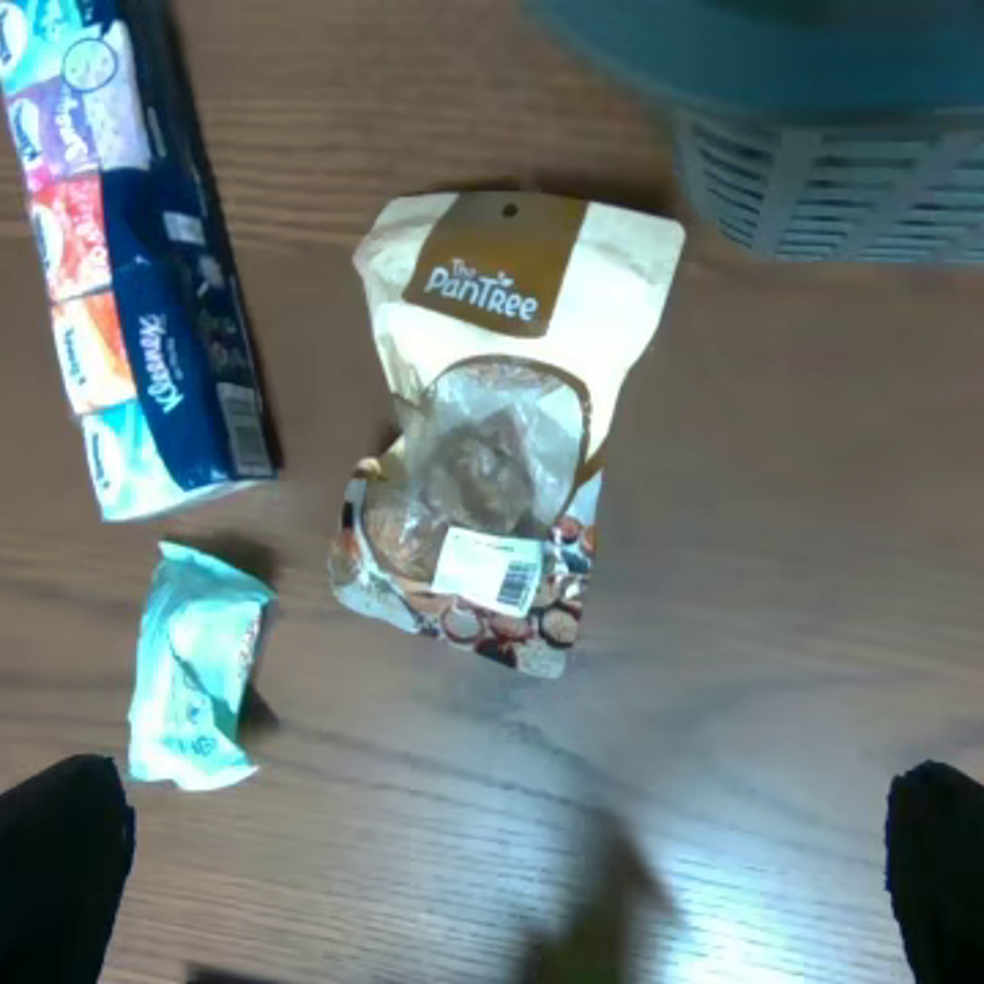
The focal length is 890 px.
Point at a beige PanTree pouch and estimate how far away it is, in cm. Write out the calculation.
Location: (517, 282)
Endpoints: (417, 632), (533, 194)
Size in the image = sqrt((533 - 417)**2 + (632 - 194)**2) = 453 px
Physical size ~ 21.0 cm
Depth = focal length * physical size / size in the image = 890 * 21.0 / 453 = 41.3 cm
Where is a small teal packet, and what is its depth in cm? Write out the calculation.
Location: (203, 624)
Endpoints: (187, 788), (210, 557)
Size in the image = sqrt((210 - 187)**2 + (788 - 557)**2) = 232 px
Physical size ~ 11.4 cm
Depth = focal length * physical size / size in the image = 890 * 11.4 / 232 = 43.7 cm
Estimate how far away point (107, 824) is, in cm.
9.2
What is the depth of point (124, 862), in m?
0.096
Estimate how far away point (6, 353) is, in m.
0.493
